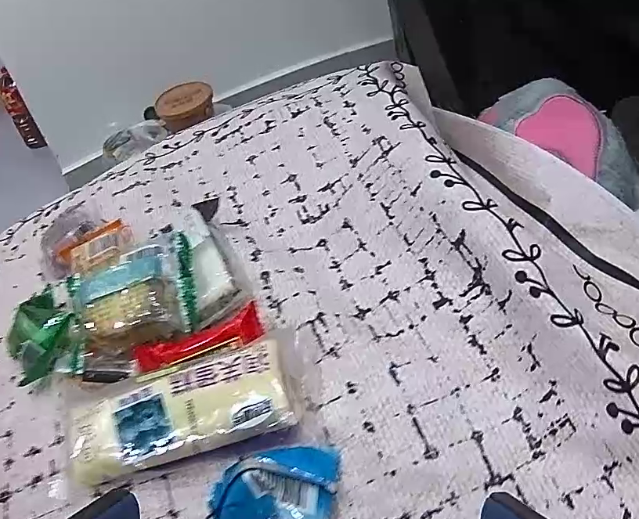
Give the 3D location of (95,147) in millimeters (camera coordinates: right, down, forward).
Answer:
(-569, -303, 1417)

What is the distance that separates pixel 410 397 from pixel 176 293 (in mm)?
129

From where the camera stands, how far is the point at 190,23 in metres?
1.320

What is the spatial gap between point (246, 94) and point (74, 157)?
47.2 cm

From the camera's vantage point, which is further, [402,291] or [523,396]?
[402,291]

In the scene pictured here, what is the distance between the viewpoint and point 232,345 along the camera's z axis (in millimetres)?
279

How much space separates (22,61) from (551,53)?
1.280m

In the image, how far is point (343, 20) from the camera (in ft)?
4.742

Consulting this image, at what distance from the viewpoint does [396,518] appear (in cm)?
21.5

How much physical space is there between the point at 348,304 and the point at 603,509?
16.2cm

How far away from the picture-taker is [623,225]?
10.54 inches

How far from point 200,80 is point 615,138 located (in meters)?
1.272

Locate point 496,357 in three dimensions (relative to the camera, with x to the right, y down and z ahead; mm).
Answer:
(80, 42, 252)

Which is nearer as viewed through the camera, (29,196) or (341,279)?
(341,279)

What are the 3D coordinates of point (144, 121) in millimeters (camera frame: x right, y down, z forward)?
(-437, -360, 1416)

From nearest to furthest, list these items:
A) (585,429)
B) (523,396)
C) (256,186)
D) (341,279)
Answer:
(585,429), (523,396), (341,279), (256,186)

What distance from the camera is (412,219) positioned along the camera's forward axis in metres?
0.307

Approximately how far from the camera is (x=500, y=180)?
0.327 m

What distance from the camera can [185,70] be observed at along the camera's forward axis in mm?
1388

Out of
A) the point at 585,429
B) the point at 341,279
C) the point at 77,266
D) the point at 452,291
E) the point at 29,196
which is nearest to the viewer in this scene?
the point at 585,429

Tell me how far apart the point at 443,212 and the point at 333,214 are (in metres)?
0.080

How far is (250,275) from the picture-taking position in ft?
1.065

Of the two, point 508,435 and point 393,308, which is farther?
point 393,308
